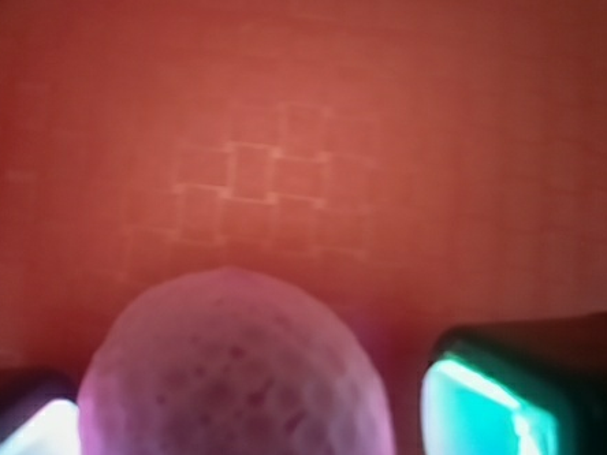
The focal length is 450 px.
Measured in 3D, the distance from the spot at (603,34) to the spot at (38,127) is 11.6 cm.
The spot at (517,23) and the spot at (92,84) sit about 8.4 cm from each other.
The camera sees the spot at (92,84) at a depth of 8.0 cm.
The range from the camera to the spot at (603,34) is 9.5 cm.
